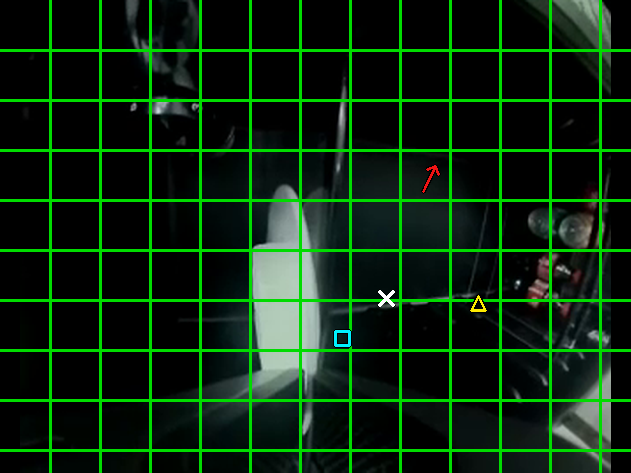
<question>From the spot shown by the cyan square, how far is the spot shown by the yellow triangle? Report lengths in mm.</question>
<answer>around 303 mm</answer>
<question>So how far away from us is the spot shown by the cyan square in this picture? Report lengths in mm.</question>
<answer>around 374 mm</answer>
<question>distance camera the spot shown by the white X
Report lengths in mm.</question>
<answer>around 450 mm</answer>
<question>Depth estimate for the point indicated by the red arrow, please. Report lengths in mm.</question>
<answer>around 409 mm</answer>
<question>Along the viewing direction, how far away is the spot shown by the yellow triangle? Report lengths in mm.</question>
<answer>around 473 mm</answer>
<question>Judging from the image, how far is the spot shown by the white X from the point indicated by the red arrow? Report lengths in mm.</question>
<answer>around 240 mm</answer>
